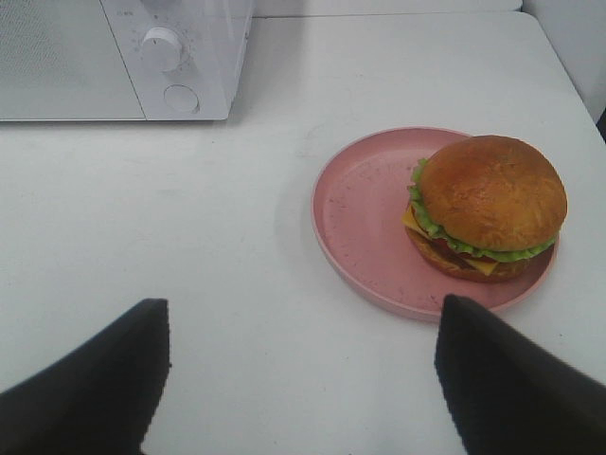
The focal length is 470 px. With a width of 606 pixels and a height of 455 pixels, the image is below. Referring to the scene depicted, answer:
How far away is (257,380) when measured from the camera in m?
0.356

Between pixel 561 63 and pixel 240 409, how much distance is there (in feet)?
1.791

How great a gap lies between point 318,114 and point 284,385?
1.017 ft

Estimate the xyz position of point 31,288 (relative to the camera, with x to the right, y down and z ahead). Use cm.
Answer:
(-23.6, 6.9, 41.6)

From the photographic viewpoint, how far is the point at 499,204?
0.329 m

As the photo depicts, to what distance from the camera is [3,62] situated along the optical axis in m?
0.473

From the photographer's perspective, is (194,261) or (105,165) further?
(105,165)

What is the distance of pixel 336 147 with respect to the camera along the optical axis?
51.0 cm

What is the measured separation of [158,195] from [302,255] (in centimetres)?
16.4

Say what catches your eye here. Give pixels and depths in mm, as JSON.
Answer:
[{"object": "small round burger", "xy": [488, 204], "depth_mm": 331}]

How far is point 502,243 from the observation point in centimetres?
33.6

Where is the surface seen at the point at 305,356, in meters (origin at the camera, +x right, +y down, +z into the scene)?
(0.002, 0.114, 0.366)

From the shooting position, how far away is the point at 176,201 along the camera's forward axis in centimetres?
47.2

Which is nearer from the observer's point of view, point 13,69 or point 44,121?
point 13,69

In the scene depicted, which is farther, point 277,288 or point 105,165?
point 105,165

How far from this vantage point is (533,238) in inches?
13.09

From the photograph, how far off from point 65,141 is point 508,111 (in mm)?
498

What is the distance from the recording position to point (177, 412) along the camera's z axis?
0.345 metres
